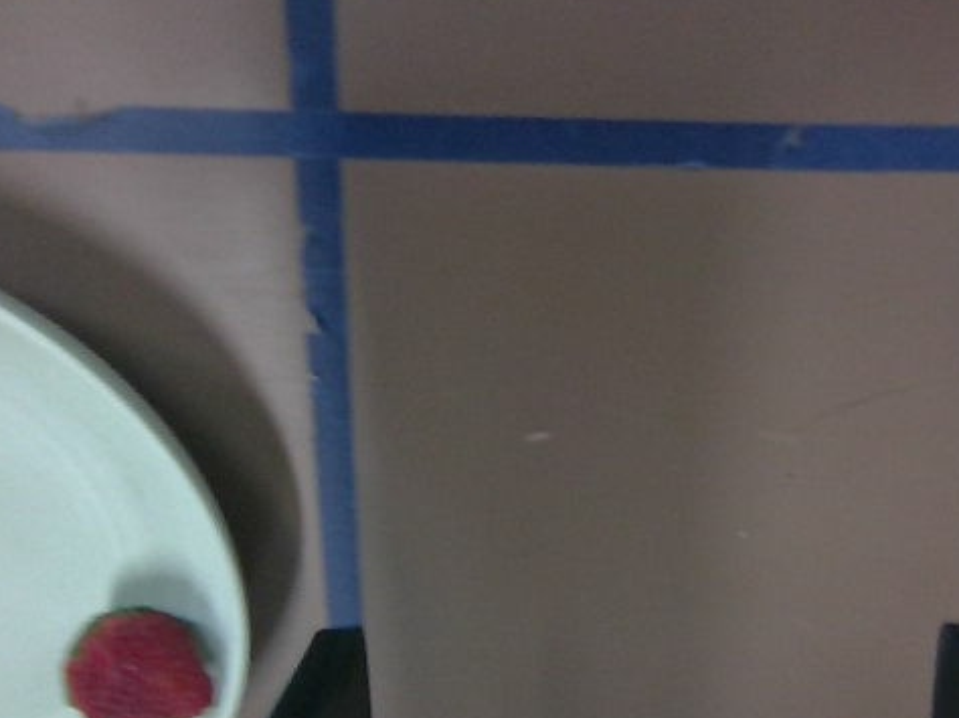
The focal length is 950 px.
[request] Sweeping left in the camera image, does the gripper travel away from or toward the strawberry at 134,672?
A) away from
B) toward
[reply] B
[request] To bring the strawberry at 134,672 within the gripper's grasp, should the gripper travel toward the camera image's right side?
A) no
B) yes
[reply] A
[request] Laying a cloth over one half of the frame, left or right, which half leaves the part of the plate at 63,506 uncovered?
A) left
B) right
[reply] B
[request] Which vertical rule-of-thirds line is the plate at 63,506 farther from: left or right?
A) right
B) left
[reply] A
